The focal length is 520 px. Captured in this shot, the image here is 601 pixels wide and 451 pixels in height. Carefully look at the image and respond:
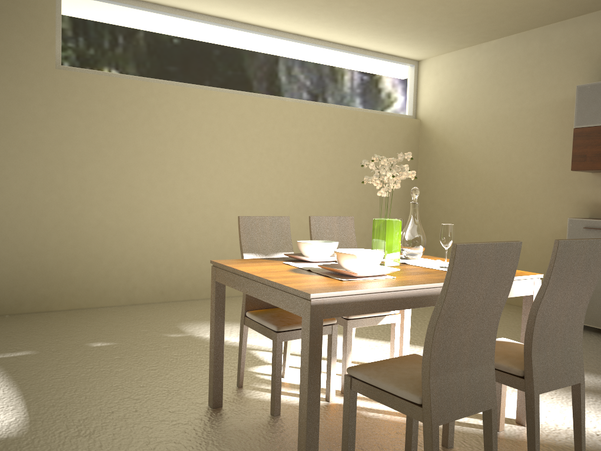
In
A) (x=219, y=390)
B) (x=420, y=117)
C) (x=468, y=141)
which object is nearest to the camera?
(x=219, y=390)

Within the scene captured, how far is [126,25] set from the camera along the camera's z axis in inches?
200

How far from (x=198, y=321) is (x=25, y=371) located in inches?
63.2

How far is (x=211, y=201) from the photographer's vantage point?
5.54m

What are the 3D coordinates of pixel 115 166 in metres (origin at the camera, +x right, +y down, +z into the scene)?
(-1.78, -0.57, 5.01)

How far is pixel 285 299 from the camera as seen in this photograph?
2.11 meters

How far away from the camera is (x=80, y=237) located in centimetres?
489

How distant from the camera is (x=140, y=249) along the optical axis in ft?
17.0

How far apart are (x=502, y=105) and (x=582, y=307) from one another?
165 inches

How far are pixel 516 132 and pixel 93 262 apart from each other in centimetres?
463

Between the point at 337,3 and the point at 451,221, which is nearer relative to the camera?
the point at 337,3

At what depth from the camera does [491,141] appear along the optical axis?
19.8 feet

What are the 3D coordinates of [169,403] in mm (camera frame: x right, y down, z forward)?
(-714, 966, 2841)

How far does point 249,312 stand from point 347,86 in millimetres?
4233

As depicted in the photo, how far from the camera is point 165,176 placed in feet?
17.3

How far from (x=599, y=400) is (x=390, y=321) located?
130cm

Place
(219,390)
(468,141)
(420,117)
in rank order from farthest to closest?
1. (420,117)
2. (468,141)
3. (219,390)

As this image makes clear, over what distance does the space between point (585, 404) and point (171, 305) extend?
3.68 m

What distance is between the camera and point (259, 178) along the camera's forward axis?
5.81m

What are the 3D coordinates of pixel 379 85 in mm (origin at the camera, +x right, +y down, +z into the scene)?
(1019, -1814, 6745)

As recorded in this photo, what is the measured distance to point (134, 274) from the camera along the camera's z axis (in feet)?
17.0

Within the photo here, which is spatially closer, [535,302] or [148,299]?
[535,302]

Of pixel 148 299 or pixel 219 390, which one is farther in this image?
pixel 148 299
